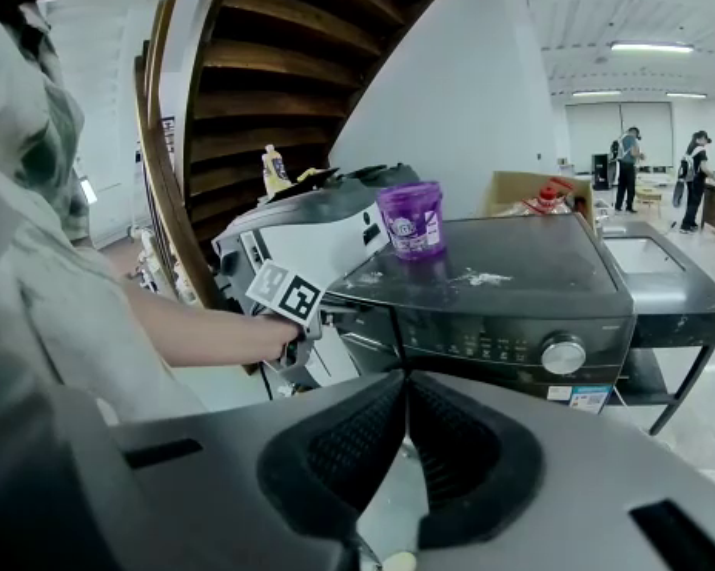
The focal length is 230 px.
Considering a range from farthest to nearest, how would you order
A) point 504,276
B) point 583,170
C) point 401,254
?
point 583,170 → point 401,254 → point 504,276

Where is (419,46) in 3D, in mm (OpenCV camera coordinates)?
(359, -1713, 1120)

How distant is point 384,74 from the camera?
1.370 meters

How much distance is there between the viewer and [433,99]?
1281 mm

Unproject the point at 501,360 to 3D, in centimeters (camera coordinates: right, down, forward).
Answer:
(23.3, 13.2, 33.0)

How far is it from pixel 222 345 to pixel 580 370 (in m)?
0.531

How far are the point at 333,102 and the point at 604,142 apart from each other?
5.539 metres

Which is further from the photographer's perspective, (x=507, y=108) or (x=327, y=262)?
(x=507, y=108)

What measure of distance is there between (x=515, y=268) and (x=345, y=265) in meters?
0.569

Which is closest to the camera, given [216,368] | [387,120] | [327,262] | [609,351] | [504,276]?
[609,351]

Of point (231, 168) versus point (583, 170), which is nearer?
point (231, 168)

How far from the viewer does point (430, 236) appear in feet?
1.769

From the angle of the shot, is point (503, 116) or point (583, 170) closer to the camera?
point (503, 116)

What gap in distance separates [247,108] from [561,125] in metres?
5.815

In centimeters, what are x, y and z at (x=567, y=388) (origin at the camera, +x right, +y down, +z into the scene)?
(34.8, 19.2, 28.3)

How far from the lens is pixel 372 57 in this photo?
1277 mm

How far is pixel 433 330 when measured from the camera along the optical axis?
1.253 ft

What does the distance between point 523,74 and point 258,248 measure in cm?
184.8

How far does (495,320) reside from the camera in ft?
0.999

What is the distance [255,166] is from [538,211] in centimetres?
198.5

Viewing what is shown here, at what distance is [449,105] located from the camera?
1.249 m

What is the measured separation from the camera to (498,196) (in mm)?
1090

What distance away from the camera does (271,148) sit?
3.038 feet
